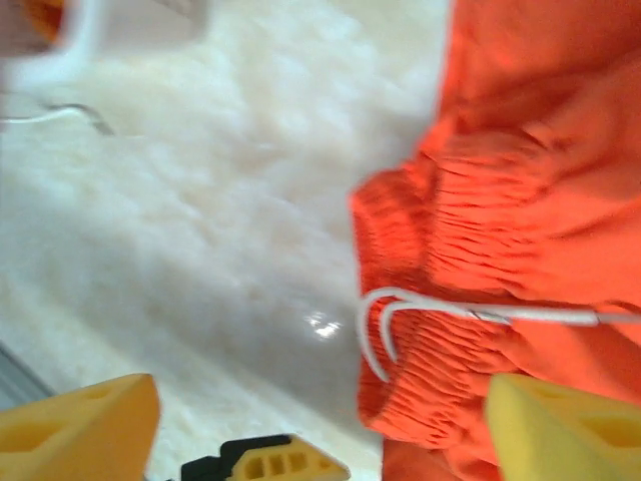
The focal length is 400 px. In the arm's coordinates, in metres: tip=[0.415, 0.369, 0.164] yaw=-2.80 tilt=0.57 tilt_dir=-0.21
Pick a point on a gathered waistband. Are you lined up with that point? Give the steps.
Gathered waistband: pixel (441, 230)
Spot straight below the gripper: (430, 287)
Error right in the image ≈ 0.006 m
Error up in the image ≈ 0.029 m
Image right, in the arm's axes = (cos(yaw), sin(yaw)) = (cos(-2.80), sin(-2.80)) = (-0.942, -0.335)
Image up, in the arm's axes = (-sin(yaw), cos(yaw)) = (0.335, -0.942)
Move = error right × image right + error up × image up = 0.006 × (-0.942, -0.335) + 0.029 × (0.335, -0.942) = (0.004, -0.029) m
Target = tip + move = (0.415, 0.369) + (0.004, -0.029) = (0.419, 0.340) m
Distance to move = √(0.004² + (-0.029)²) = 0.029 m
Lined up (within 0.02 m)? 0.029 ≥ 0.02, so no
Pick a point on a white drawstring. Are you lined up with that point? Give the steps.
White drawstring: pixel (401, 306)
Spot straight below the gripper: (430, 287)
Error right in the image ≈ -0.015 m
Error up in the image ≈ -0.012 m
Image right, in the arm's axes = (cos(yaw), sin(yaw)) = (cos(-2.80), sin(-2.80)) = (-0.942, -0.335)
Image up, in the arm's axes = (-sin(yaw), cos(yaw)) = (0.335, -0.942)
Move = error right × image right + error up × image up = -0.015 × (-0.942, -0.335) + (-0.012) × (0.335, -0.942) = (0.010, 0.016) m
Target = tip + move = (0.415, 0.369) + (0.010, 0.016) = (0.425, 0.385) m
Distance to move = √(0.010² + 0.016²) = 0.019 m
Lined up (within 0.02 m)? 0.019 < 0.02, so yes
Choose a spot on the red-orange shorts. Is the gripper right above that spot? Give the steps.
Red-orange shorts: pixel (531, 150)
Spot straight below the gripper: (430, 287)
Error right in the image ≈ 0.039 m
Error up in the image ≈ 0.061 m
Image right, in the arm's axes = (cos(yaw), sin(yaw)) = (cos(-2.80), sin(-2.80)) = (-0.942, -0.335)
Image up, in the arm's axes = (-sin(yaw), cos(yaw)) = (0.335, -0.942)
Move = error right × image right + error up × image up = 0.039 × (-0.942, -0.335) + 0.061 × (0.335, -0.942) = (-0.016, -0.071) m
Target = tip + move = (0.415, 0.369) + (-0.016, -0.071) = (0.399, 0.298) m
Distance to move = √((-0.016)² + (-0.071)²) = 0.073 m
Lined up (within 0.02 m)? 0.073 ≥ 0.02, so no
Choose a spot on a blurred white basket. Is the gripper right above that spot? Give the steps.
Blurred white basket: pixel (120, 30)
Spot straight below the gripper: (430, 287)
Error right in the image ≈ -0.153 m
Error up in the image ≈ 0.128 m
Image right, in the arm's axes = (cos(yaw), sin(yaw)) = (cos(-2.80), sin(-2.80)) = (-0.942, -0.335)
Image up, in the arm's axes = (-sin(yaw), cos(yaw)) = (0.335, -0.942)
Move = error right × image right + error up × image up = -0.153 × (-0.942, -0.335) + 0.128 × (0.335, -0.942) = (0.187, -0.069) m
Target = tip + move = (0.415, 0.369) + (0.187, -0.069) = (0.602, 0.300) m
Distance to move = √(0.187² + (-0.069)²) = 0.199 m
Lined up (within 0.02 m)? 0.199 ≥ 0.02, so no
